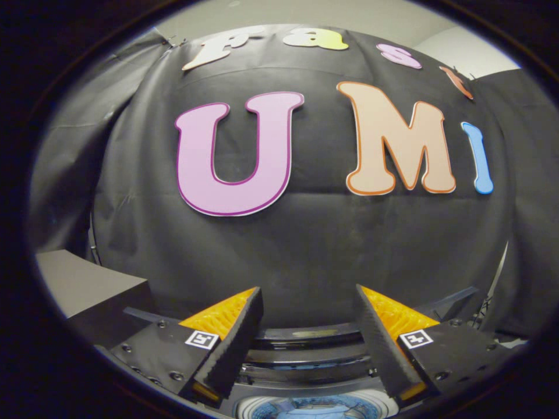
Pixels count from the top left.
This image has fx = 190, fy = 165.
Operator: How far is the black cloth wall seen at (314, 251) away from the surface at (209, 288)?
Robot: 0.264 meters.
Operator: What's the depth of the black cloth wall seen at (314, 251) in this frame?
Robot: 0.363 meters.
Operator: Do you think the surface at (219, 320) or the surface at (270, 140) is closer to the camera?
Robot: The surface at (219, 320).
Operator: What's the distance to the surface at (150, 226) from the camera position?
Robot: 0.400 meters.
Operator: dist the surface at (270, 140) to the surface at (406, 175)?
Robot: 0.293 meters.
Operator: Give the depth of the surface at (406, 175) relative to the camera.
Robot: 0.330 meters.
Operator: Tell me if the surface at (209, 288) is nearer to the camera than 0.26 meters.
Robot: No.
